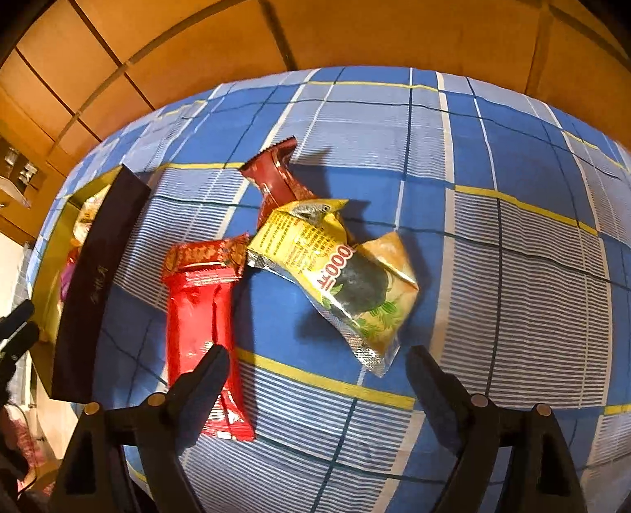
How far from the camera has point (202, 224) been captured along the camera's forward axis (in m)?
0.210

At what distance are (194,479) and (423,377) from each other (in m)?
0.178

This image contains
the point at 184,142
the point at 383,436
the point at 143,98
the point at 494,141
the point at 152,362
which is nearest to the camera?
the point at 383,436

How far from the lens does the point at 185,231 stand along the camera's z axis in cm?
21.2

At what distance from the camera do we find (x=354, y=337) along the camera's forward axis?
0.133 metres

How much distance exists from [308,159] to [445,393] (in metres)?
0.205

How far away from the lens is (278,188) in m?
0.175

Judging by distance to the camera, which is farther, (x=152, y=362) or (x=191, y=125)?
(x=191, y=125)

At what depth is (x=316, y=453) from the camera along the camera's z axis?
0.115 meters

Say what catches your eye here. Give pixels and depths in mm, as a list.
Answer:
- dark red packet (277, 180): 174 mm
- long shiny red bar wrapper (200, 319): 153 mm

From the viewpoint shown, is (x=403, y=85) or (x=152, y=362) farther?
(x=403, y=85)

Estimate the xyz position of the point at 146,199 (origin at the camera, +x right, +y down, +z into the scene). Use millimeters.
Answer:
(-204, -74, 252)

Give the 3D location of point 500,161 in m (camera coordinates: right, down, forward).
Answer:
(0.166, -0.090, 0.171)

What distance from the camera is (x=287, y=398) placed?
0.441 ft

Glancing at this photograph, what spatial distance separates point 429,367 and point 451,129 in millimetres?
220

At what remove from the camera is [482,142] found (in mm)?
184

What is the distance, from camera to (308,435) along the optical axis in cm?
12.1

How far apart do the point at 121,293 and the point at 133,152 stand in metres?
0.316
